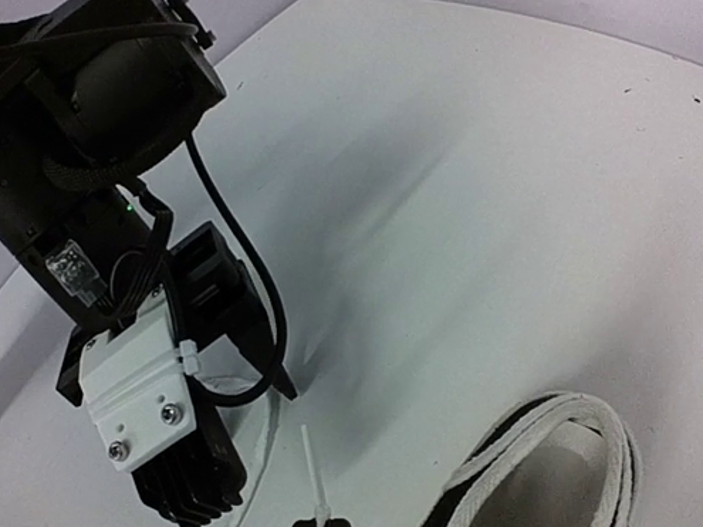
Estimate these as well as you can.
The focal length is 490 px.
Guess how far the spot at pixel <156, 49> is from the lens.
The spot at pixel <156, 49> sits about 5.9 inches away.
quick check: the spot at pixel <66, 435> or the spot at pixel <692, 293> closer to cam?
The spot at pixel <692, 293> is in front.
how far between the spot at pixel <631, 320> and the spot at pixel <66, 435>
approx 15.5 inches
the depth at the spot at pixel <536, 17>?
That's 15.8 inches.
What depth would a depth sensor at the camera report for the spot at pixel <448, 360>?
Close to 9.9 inches.
